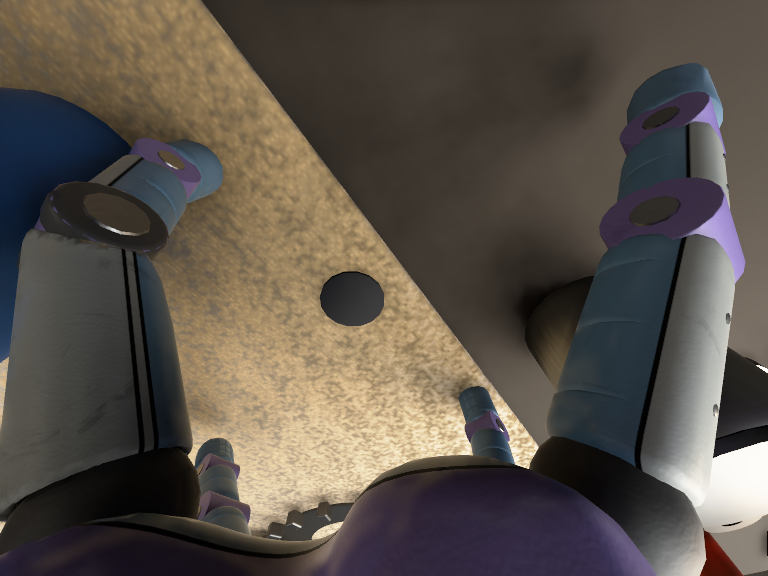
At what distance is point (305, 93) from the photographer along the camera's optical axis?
0.396ft

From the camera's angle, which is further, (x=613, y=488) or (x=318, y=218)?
(x=318, y=218)

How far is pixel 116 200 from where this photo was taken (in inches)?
2.77

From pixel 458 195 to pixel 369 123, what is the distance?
0.05 m

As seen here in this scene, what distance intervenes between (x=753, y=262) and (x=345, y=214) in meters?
0.24

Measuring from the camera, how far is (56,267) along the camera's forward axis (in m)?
0.06

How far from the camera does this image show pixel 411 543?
0.98 inches

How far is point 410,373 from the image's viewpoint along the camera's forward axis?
19.6cm

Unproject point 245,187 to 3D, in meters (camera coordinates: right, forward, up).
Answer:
(-0.062, 0.132, 0.045)

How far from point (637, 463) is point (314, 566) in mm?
48

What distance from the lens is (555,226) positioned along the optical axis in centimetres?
15.4

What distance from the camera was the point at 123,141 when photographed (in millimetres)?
119

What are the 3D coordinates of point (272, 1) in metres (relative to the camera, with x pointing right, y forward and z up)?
(-0.041, 0.106, 0.104)

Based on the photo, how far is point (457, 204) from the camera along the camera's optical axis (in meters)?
0.15

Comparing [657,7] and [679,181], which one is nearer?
[679,181]

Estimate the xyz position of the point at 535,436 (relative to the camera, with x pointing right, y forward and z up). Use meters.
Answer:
(0.131, 0.253, -0.128)

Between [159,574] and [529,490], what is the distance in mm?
43

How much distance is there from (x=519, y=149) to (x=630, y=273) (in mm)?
96

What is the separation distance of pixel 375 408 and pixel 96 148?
20.2cm

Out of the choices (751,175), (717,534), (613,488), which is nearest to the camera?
(613,488)

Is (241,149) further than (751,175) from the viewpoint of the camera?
No

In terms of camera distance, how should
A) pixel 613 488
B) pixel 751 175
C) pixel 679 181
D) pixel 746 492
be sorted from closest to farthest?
pixel 613 488
pixel 679 181
pixel 746 492
pixel 751 175

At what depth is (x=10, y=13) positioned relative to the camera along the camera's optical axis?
0.327ft
